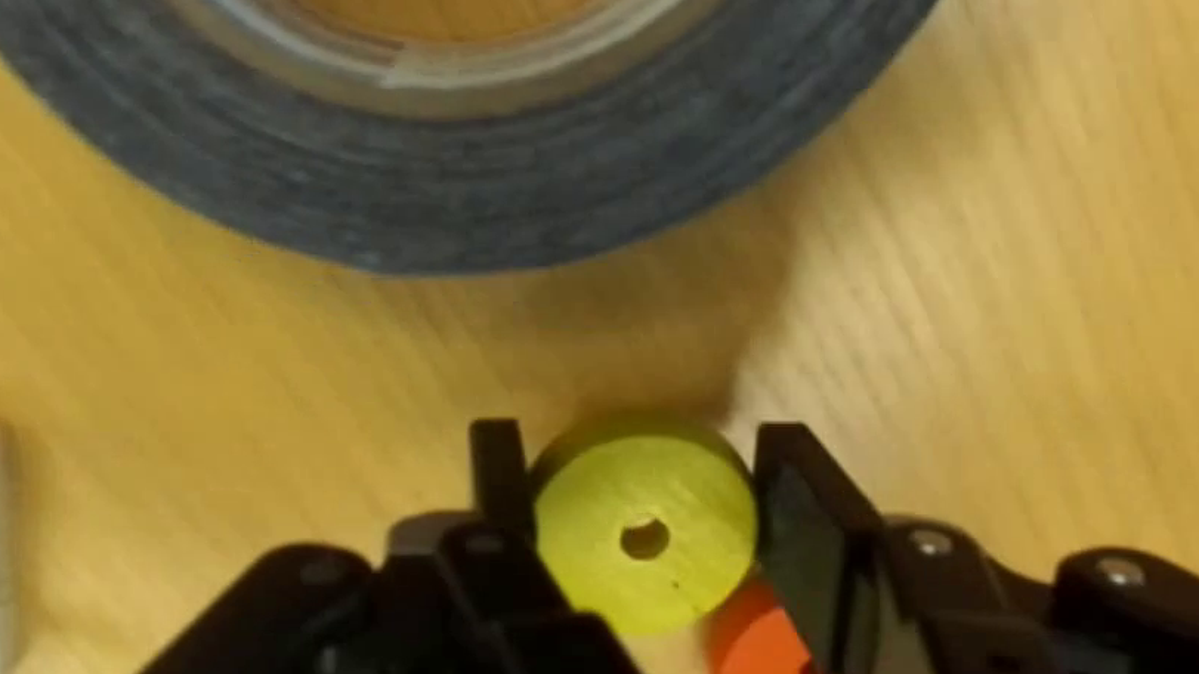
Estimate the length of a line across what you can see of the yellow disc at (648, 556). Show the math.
Physical size ≈ 3.6 cm
Edge pixels: (637, 413), (655, 635)
Size in pixels = √((655 - 637)² + (635 - 413)²) = 223 px
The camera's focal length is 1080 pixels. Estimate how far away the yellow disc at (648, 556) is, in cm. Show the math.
Distance from the camera = focal length · physical size / size in pixels = 1080 · 3.6 / 223 = 17.4 cm
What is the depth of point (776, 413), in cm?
18.8
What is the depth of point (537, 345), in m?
0.184
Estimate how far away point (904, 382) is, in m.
0.185
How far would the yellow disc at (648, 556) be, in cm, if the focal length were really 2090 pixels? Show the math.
Distance from the camera = focal length · physical size / size in pixels = 2090 · 3.6 / 223 = 33.7 cm
